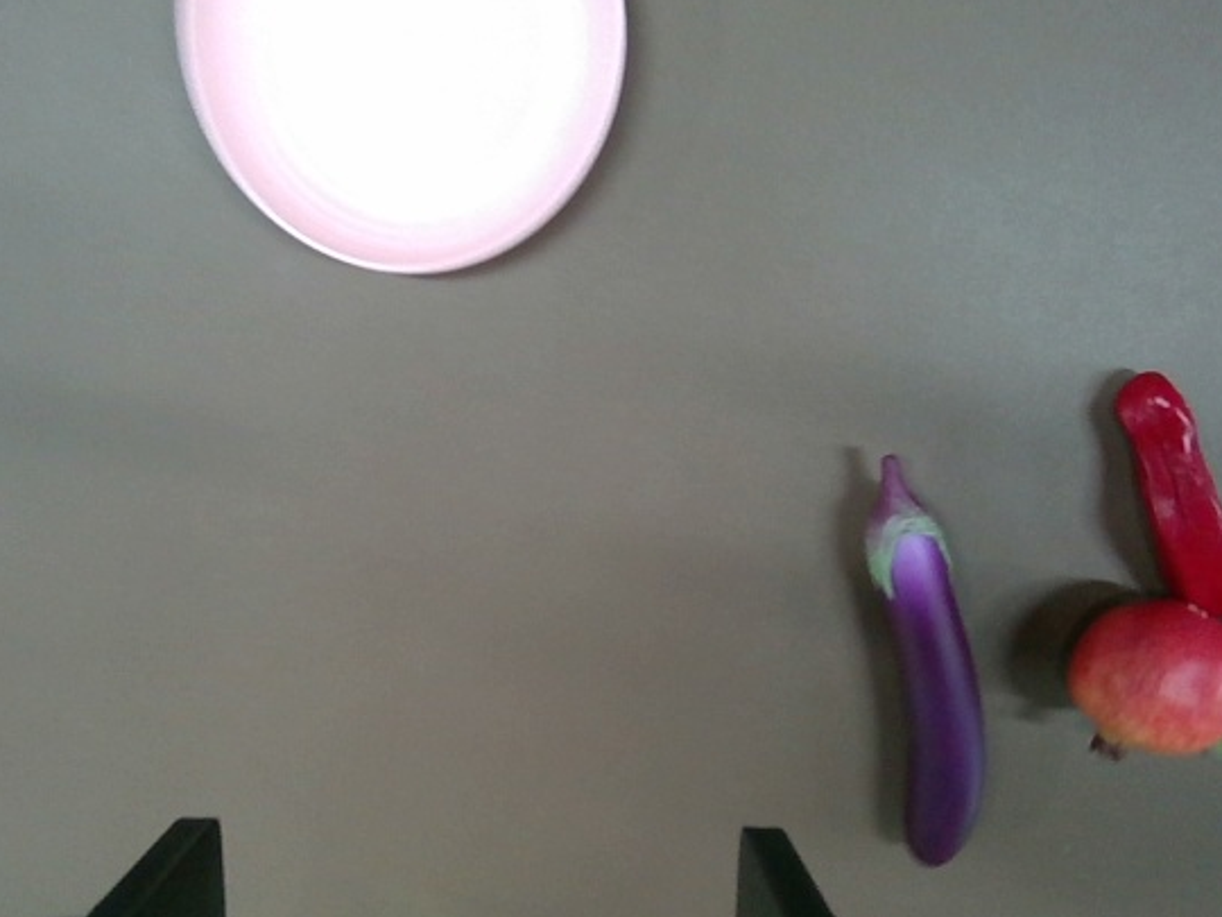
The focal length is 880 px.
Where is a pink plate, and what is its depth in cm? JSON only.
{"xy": [410, 127], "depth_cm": 41.2}
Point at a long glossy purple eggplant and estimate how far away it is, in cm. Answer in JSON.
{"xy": [904, 535], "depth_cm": 43.1}
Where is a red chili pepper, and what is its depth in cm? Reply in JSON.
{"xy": [1205, 555], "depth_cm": 43.7}
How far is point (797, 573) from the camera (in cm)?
48.0
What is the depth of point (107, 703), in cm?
53.4
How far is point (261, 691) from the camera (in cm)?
52.4
